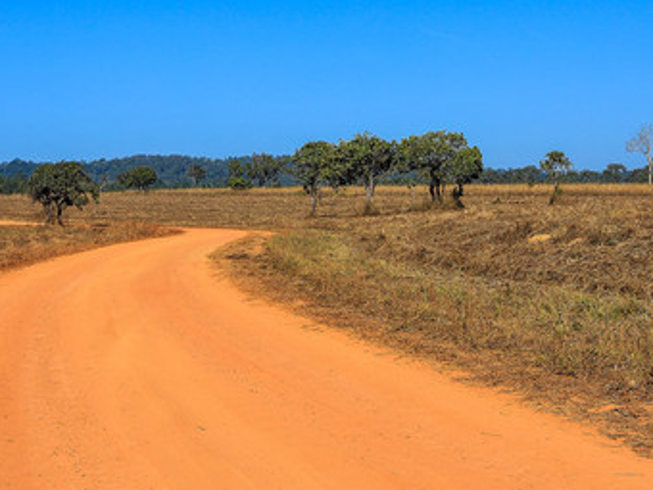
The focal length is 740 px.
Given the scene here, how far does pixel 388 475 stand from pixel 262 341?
4.84 metres

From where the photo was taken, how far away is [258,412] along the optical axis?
22.1 feet

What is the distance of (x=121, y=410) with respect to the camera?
6.76 m

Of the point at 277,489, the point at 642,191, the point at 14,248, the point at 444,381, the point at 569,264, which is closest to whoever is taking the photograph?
the point at 277,489

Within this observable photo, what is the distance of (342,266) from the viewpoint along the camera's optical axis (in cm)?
1680

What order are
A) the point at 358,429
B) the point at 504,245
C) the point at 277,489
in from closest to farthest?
the point at 277,489, the point at 358,429, the point at 504,245

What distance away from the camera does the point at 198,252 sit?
23572 millimetres

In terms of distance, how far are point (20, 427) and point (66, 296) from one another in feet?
26.0

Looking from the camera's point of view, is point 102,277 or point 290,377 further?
point 102,277

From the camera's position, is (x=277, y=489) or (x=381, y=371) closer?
(x=277, y=489)

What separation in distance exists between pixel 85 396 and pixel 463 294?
692 cm

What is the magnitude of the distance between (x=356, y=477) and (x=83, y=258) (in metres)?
18.0

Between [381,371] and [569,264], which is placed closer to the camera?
[381,371]

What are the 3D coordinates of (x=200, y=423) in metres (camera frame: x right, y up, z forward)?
(-1.09, -1.55, 6.38)

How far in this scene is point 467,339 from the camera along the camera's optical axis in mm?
9376

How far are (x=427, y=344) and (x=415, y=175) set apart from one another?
43.2 m

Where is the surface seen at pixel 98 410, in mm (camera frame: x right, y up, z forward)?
(-2097, -1521, 6752)

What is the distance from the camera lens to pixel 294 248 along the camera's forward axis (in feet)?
71.1

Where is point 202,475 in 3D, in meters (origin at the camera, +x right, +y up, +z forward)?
(-0.88, -1.64, 5.21)

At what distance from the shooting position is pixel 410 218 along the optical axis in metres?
38.3

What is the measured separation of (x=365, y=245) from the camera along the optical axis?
997 inches

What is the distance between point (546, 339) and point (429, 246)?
12.1m

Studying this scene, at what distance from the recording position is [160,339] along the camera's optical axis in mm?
10024
